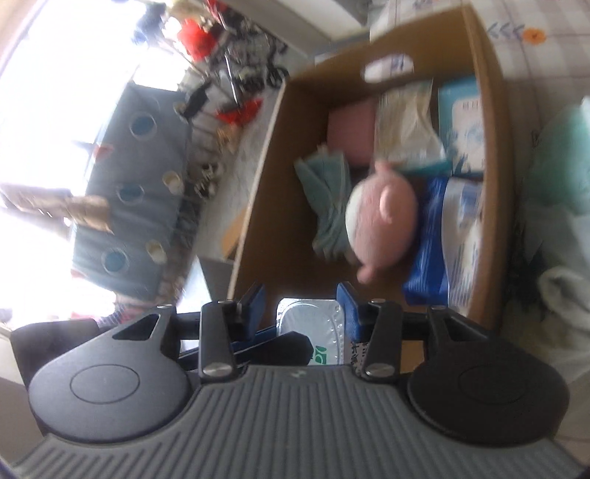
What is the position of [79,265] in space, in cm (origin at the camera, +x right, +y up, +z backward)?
(-197.4, -34.0, -188.2)

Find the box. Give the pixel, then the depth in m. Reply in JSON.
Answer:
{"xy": [258, 192], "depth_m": 0.397}

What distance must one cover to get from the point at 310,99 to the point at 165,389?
46.2cm

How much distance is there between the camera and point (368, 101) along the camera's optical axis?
38.4cm

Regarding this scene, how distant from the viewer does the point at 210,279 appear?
99.7 centimetres

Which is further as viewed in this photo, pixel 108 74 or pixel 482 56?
pixel 108 74

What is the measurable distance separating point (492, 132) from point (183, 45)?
2455 mm

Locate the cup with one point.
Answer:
(313, 328)

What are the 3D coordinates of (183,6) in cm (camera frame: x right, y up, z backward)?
(-115.8, 221.9, -190.2)

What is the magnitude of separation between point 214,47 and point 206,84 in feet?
1.071

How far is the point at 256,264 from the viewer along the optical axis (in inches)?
15.50

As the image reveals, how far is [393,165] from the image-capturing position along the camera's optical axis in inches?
12.47

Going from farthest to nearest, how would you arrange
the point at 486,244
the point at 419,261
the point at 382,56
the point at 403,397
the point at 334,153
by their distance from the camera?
the point at 334,153, the point at 382,56, the point at 419,261, the point at 486,244, the point at 403,397

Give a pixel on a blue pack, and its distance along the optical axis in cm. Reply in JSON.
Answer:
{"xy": [428, 251], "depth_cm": 23.6}

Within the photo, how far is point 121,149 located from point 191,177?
0.751 metres

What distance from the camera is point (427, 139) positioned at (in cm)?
28.2

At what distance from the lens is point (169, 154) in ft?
7.621

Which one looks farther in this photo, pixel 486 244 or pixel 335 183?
pixel 335 183

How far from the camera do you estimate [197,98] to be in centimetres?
196.4

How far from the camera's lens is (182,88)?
2.386 metres
